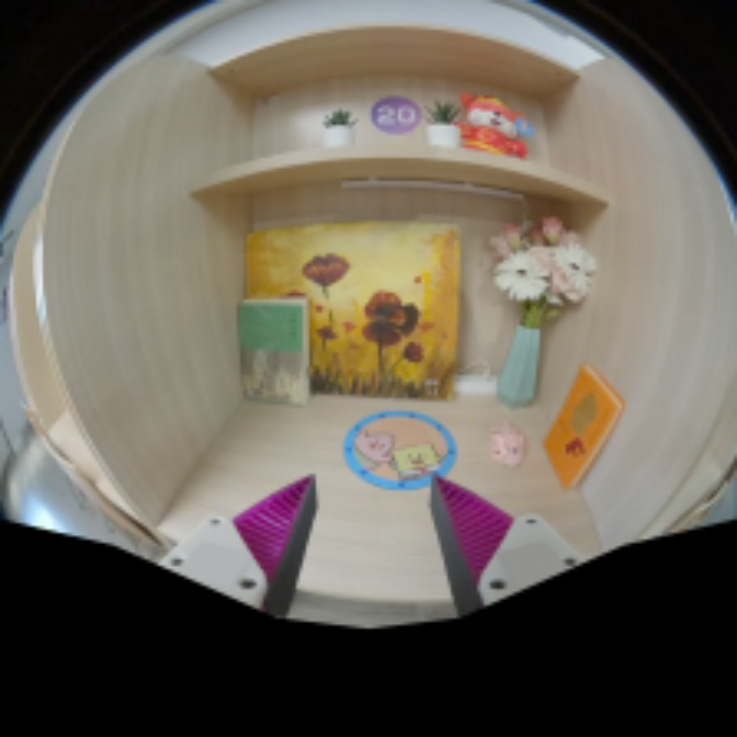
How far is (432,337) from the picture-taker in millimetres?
615

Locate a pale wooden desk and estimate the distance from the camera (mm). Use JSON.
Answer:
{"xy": [199, 478], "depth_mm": 446}

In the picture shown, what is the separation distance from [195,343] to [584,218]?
799 mm

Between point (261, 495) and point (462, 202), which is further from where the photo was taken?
point (462, 202)

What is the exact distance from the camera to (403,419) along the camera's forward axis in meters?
0.612

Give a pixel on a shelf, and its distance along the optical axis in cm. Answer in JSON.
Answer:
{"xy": [396, 159], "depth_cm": 34.2}

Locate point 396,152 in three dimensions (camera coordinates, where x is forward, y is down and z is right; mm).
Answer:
(321, -303, 39)

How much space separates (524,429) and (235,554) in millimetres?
626

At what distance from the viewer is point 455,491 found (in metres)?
0.126

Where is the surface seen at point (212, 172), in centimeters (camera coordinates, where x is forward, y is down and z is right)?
(41.2, -39.5, -31.8)

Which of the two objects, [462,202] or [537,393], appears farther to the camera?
[537,393]

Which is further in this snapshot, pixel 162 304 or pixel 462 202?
pixel 462 202

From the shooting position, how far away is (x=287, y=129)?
0.497m

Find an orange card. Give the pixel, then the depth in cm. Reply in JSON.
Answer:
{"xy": [584, 422], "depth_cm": 37.9}

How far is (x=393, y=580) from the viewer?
30.0 centimetres

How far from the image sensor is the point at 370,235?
22.54 inches

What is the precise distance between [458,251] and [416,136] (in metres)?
0.307

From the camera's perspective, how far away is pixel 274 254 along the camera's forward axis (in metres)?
0.618

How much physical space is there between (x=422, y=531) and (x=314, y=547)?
0.160 metres

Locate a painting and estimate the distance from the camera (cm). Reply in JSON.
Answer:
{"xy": [356, 304], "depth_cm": 62.2}

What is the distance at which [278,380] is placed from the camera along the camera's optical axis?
65.4cm
